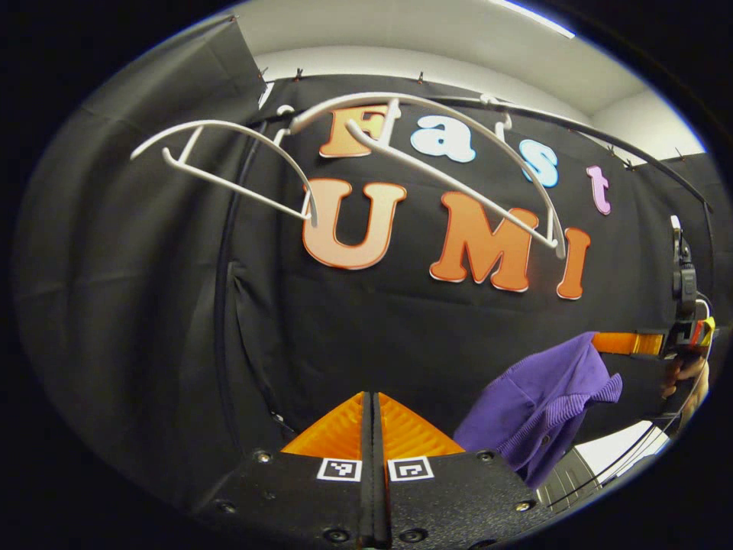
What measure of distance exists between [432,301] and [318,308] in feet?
1.183

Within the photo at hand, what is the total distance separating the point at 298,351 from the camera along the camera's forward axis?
0.789 m

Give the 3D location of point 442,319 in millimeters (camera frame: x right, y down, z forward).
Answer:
(235, 157, 720)

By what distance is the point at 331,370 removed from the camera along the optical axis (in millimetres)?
770

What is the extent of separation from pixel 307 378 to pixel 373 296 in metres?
0.421

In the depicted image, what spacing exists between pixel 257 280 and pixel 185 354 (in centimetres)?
37.5

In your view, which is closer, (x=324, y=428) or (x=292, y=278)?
(x=324, y=428)

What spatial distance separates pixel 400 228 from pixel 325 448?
2.340ft

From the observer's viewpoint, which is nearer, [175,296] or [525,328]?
[175,296]

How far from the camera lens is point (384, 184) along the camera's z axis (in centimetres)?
74.0

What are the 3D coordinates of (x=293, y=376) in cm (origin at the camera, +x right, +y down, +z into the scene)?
(-27.6, 43.0, 81.7)

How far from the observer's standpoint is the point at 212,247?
668 millimetres

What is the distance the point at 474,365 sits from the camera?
715 millimetres

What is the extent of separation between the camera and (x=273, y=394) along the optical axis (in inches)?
32.10

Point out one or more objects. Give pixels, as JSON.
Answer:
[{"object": "purple ribbed knit garment", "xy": [542, 401]}]

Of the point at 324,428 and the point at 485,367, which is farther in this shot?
the point at 485,367

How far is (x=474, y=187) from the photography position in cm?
71.0

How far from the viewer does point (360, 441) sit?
0.080 metres
